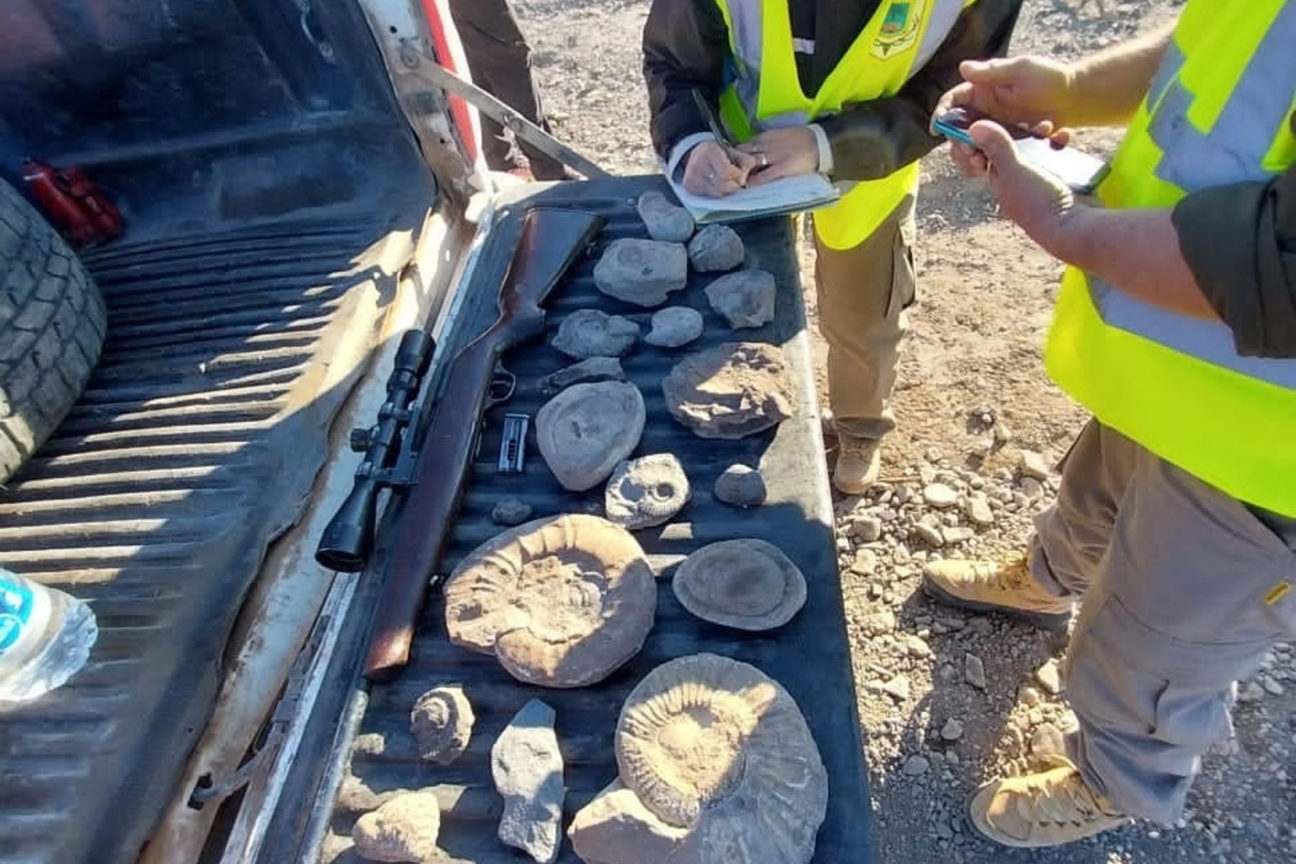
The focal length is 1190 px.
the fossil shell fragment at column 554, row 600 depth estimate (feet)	5
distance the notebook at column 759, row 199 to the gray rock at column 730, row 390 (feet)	1
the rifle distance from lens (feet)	6
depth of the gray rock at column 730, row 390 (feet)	6
